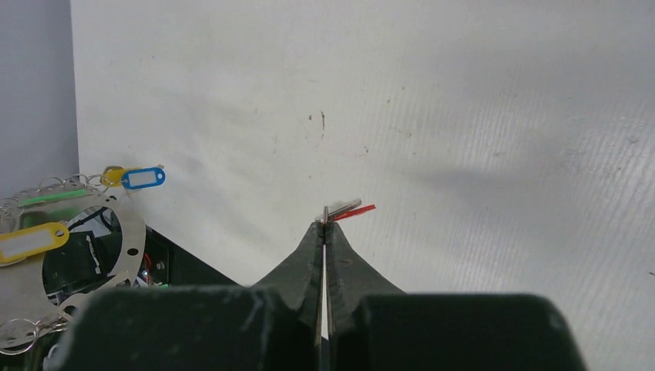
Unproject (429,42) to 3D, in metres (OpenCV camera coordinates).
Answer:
(0.080, -0.115, 0.262)

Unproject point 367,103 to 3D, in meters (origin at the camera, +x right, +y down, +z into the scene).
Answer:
(0.035, -0.076, 0.300)

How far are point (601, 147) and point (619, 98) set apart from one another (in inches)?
1.19

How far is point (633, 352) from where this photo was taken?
0.713 feet

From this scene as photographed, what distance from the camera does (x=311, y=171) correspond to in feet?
1.136

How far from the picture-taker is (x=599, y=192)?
0.215 metres

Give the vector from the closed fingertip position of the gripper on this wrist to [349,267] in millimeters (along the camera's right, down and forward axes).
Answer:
(7, 4, -57)

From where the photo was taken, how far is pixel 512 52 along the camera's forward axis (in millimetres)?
232

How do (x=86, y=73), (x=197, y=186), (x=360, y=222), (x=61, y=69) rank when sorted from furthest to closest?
(x=61, y=69) → (x=86, y=73) → (x=197, y=186) → (x=360, y=222)

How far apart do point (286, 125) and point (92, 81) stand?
481 millimetres

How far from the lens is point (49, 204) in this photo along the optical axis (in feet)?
0.941

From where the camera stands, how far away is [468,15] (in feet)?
0.800

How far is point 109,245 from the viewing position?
1.756 ft

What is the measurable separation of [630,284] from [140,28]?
624 millimetres

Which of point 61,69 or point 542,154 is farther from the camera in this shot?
point 61,69

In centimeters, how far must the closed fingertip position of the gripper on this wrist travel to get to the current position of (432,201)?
15.7

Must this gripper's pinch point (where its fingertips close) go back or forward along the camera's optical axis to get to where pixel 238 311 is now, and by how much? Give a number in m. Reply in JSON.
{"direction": "back", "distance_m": 0.118}

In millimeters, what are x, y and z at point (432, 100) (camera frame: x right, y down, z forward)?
(84, -71, 268)

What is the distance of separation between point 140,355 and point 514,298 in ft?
0.117

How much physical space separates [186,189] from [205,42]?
202 millimetres

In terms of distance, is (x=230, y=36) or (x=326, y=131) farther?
(x=230, y=36)

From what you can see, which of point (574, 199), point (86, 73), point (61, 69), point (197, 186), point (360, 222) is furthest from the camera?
point (61, 69)

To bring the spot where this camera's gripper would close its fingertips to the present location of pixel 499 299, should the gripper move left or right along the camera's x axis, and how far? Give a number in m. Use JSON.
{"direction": "right", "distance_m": 0.018}

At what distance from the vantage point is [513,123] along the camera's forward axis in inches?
9.35

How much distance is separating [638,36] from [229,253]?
43.7 centimetres

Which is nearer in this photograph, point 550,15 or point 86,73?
point 550,15

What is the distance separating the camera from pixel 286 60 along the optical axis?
344 millimetres
